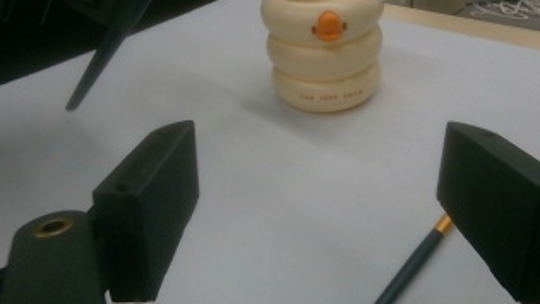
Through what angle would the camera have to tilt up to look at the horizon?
~41°.

